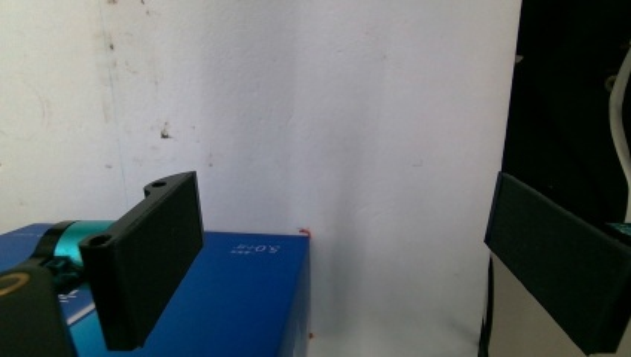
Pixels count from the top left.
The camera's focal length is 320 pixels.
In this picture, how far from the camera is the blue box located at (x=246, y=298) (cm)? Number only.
17.9
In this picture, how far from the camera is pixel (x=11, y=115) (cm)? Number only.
26.4
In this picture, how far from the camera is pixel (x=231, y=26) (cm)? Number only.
23.4
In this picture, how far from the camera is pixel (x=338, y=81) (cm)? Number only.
23.6
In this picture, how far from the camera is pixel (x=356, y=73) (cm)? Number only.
23.4
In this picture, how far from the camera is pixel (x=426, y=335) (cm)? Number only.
27.5
